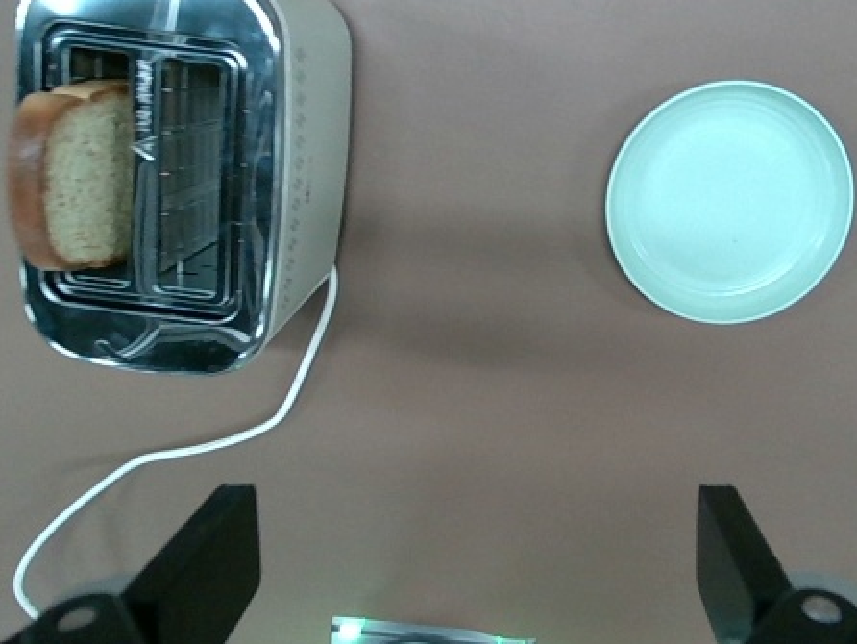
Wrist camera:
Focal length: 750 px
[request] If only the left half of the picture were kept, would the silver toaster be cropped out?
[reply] no
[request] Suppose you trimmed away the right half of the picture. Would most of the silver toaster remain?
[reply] yes
